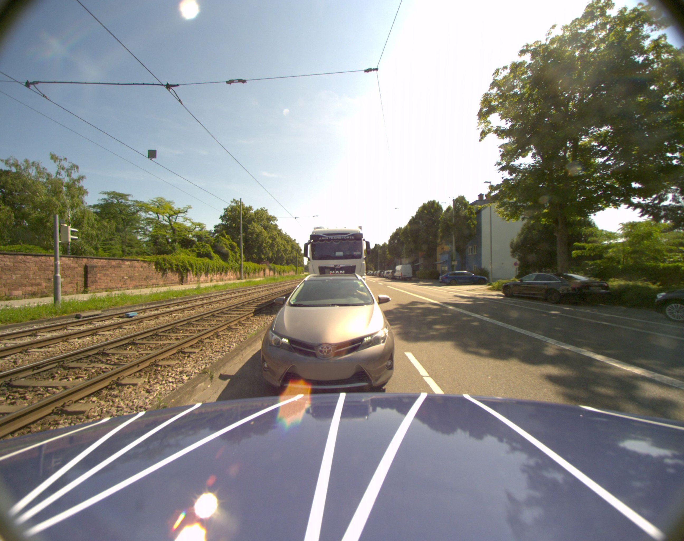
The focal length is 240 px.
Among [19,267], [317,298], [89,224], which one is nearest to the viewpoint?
[317,298]

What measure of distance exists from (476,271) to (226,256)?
3167 centimetres

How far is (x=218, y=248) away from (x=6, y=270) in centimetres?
1989

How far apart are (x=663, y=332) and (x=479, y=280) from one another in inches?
769

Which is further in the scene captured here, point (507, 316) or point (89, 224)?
point (89, 224)

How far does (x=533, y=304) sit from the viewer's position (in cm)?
1178

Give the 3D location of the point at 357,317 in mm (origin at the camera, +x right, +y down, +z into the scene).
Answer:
(204, 655, 3534)

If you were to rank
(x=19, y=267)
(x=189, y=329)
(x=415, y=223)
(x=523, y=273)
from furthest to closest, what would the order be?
(x=415, y=223) → (x=523, y=273) → (x=19, y=267) → (x=189, y=329)

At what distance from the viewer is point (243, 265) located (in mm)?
34391

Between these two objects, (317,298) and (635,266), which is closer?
(317,298)

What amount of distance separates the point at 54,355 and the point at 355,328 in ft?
21.0

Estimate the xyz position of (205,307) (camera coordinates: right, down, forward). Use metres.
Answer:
(-6.22, 1.55, 10.82)

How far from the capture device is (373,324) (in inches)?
129

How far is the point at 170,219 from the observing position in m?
40.8

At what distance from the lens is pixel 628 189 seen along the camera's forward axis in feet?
39.4

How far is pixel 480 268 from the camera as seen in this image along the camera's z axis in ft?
100

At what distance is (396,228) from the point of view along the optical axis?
63264 millimetres

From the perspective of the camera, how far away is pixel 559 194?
13077 millimetres

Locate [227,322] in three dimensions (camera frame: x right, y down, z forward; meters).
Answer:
(-3.87, 1.66, 8.06)

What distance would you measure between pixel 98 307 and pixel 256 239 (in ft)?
134

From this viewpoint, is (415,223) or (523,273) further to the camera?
(415,223)

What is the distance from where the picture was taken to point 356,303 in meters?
4.63

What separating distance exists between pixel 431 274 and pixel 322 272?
3259 cm
